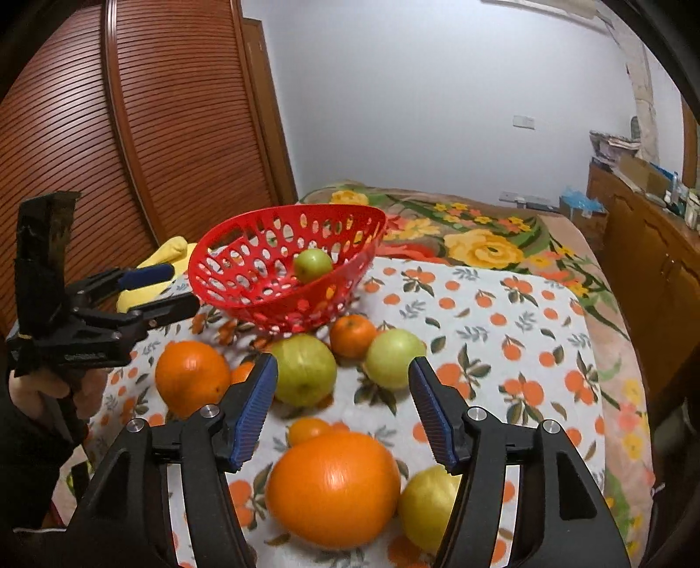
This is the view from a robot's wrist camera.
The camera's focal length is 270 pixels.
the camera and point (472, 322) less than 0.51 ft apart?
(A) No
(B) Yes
(A)
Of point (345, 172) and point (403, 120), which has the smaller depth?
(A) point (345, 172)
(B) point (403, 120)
(B)
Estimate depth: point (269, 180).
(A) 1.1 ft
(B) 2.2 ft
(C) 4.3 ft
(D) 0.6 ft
(C)
